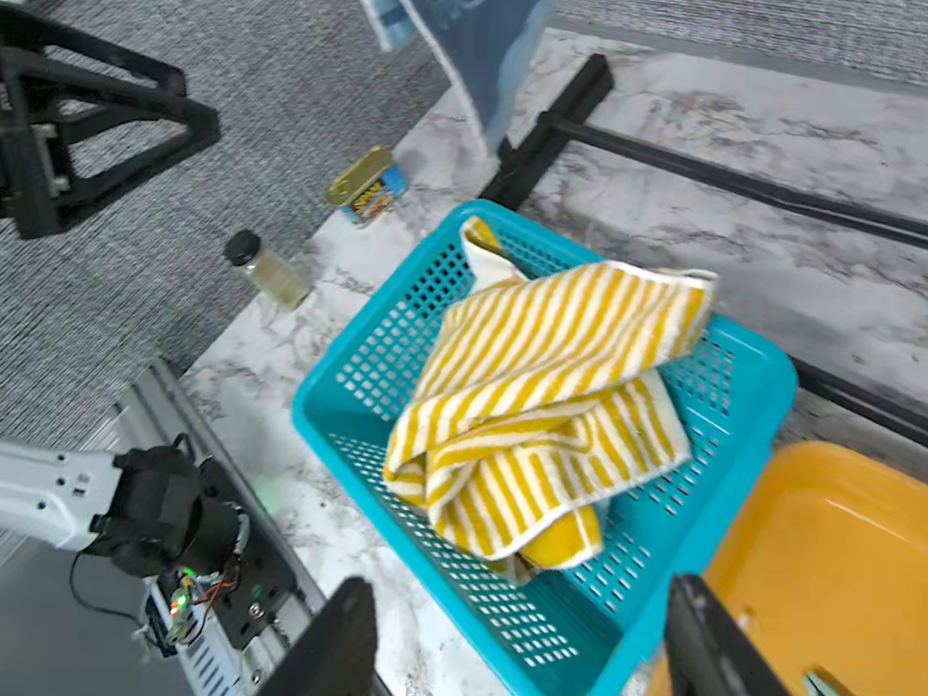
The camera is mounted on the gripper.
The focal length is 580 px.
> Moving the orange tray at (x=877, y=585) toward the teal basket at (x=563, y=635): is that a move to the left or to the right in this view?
left
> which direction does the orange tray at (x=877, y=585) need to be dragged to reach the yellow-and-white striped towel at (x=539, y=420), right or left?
left
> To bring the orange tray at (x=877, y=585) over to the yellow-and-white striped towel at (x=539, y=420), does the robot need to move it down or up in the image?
up
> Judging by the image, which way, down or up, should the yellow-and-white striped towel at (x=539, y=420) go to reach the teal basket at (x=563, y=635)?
down
